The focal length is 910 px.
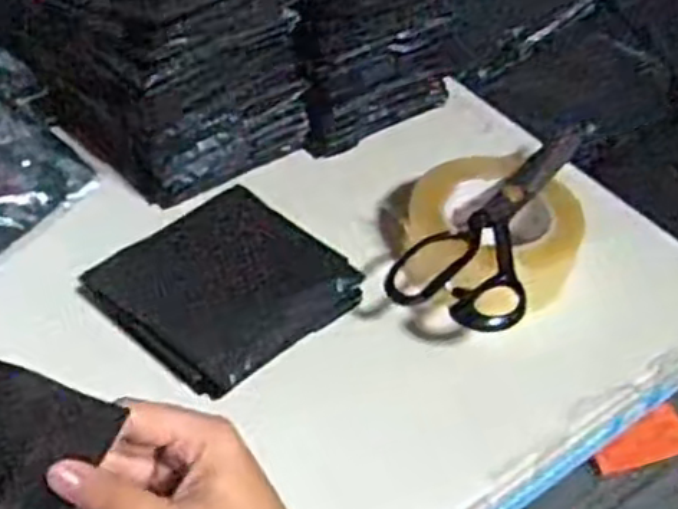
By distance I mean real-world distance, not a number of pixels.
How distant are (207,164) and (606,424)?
0.342m

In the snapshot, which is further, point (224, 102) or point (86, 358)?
point (224, 102)

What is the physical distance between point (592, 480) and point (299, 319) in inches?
20.18

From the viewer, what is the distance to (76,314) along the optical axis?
631mm

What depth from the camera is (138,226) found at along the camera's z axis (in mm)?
687

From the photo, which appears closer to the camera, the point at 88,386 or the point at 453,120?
the point at 88,386

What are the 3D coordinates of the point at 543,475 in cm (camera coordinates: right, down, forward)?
(13.1, 14.1, 58.9)

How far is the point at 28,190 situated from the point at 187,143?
12.5 cm

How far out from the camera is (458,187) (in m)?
0.686

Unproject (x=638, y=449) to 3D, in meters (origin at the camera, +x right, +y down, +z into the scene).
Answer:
(0.331, 0.216, 1.022)

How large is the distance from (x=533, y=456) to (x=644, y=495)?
455mm

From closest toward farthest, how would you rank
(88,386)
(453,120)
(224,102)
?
(88,386)
(224,102)
(453,120)

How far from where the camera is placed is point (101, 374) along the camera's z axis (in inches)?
23.86

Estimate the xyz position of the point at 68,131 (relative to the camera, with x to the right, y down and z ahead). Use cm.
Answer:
(-22.4, -10.1, 75.0)

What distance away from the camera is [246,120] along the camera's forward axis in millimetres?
696

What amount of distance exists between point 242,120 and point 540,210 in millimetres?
234

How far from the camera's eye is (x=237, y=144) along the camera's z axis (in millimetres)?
705

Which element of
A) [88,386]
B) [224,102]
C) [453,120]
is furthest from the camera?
[453,120]

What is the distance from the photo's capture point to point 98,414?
0.409 meters

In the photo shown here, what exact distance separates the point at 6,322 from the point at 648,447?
71.5cm

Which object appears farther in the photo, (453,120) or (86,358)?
(453,120)

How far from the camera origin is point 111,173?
2.376 feet

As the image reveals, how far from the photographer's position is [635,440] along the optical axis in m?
1.023
